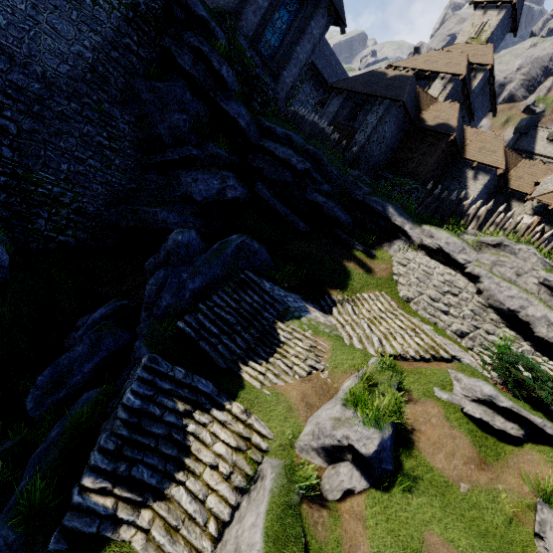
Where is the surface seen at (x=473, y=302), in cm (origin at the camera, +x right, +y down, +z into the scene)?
(911, 121, 1524)

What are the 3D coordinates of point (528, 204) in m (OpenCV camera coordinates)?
(16.64, -4.80, 21.71)

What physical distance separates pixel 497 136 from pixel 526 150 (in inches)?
562

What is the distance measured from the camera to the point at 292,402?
30.4 ft

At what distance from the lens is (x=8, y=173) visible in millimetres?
12154

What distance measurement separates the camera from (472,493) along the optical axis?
810 centimetres

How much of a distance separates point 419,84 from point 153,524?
126ft

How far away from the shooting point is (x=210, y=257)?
41.6 ft

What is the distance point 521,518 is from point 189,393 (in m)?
8.34

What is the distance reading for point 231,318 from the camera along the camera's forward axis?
1125cm

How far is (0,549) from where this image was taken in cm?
578

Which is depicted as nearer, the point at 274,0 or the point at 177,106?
the point at 177,106

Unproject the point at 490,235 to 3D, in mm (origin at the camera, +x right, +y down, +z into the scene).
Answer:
(11661, -2273, 17877)

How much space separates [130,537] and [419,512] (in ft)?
20.7

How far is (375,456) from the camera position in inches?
307

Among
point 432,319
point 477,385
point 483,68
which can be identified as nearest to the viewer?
point 477,385

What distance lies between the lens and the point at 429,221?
18.0 m

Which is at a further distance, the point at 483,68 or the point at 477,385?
the point at 483,68

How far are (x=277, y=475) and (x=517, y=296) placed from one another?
1275 centimetres

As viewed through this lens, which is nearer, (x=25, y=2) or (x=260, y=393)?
(x=260, y=393)

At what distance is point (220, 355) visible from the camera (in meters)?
10.4

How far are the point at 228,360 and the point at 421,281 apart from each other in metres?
10.9

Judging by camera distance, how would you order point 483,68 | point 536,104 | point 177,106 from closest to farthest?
point 177,106 → point 483,68 → point 536,104
